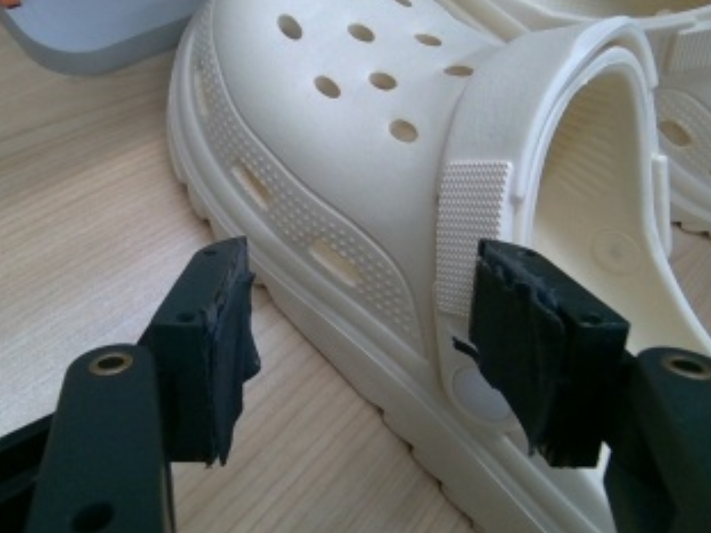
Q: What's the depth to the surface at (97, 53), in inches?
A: 7.2 in
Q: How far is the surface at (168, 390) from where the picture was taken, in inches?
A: 2.9 in
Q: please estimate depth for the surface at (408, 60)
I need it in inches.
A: 5.8 in
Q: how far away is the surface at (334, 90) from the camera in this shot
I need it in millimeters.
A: 143 mm
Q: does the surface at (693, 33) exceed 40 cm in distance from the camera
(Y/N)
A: N
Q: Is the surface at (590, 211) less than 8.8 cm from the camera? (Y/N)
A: N
